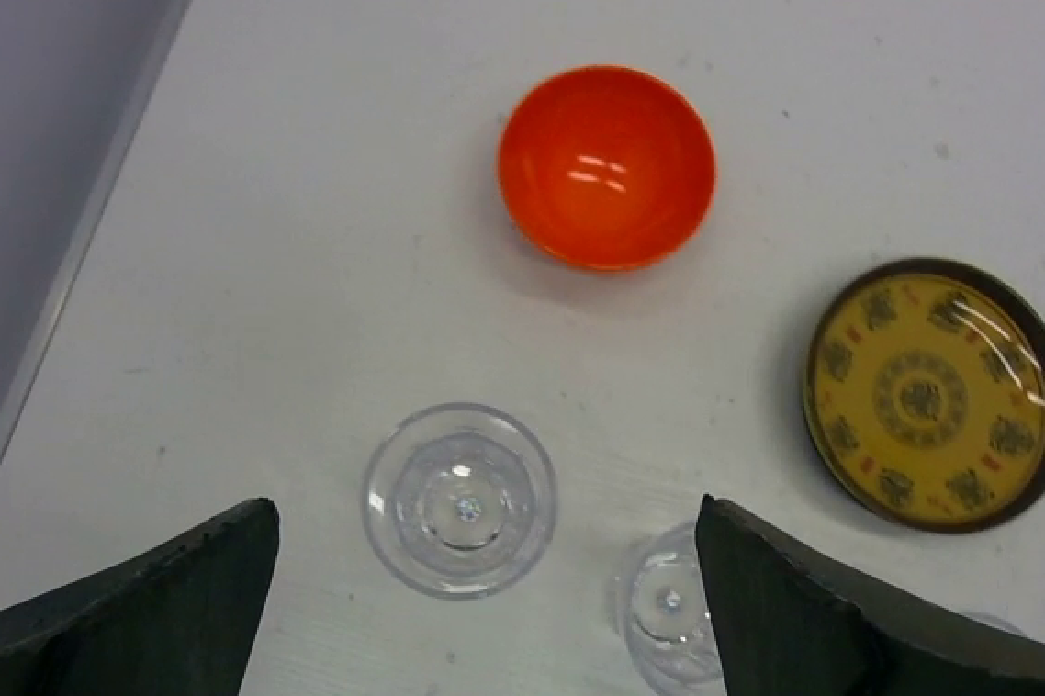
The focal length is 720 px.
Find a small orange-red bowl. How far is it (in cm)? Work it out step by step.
Location: (608, 160)
Edge pixels: (498, 168), (715, 168)
Span in the image = 715 - 498 = 217 px
True span ~ 11.2 cm
Distance from the camera = focal length * true span / span in the image = 720 * 11.2 / 217 = 37.2 cm
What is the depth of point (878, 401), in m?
0.388
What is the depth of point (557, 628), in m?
0.379
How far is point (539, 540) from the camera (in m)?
0.386
